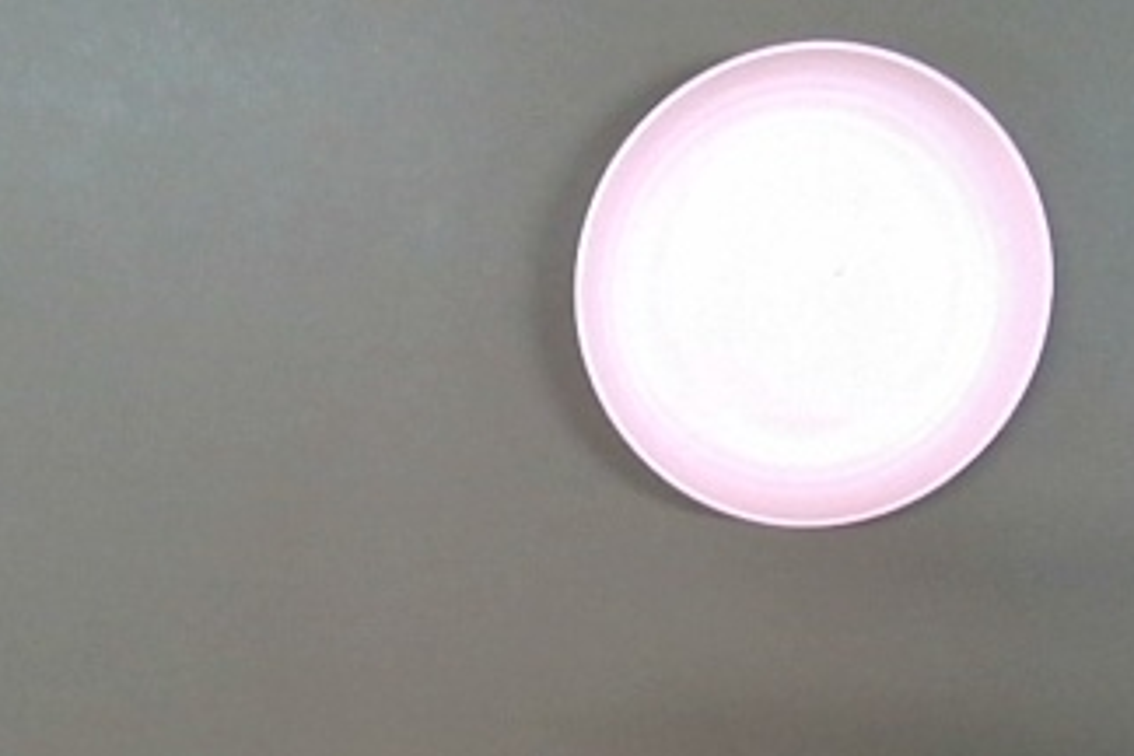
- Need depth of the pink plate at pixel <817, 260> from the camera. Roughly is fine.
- Depth: 57 centimeters.
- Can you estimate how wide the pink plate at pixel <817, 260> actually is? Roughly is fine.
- Around 20 centimeters, I'd say.
